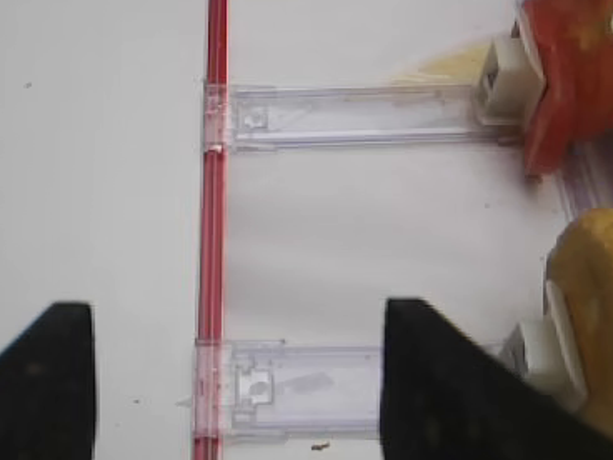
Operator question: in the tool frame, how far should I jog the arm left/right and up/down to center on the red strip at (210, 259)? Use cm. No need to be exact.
1 centimetre to the left, then 10 centimetres down.
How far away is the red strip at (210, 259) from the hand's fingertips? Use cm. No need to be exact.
Approx. 24 centimetres.
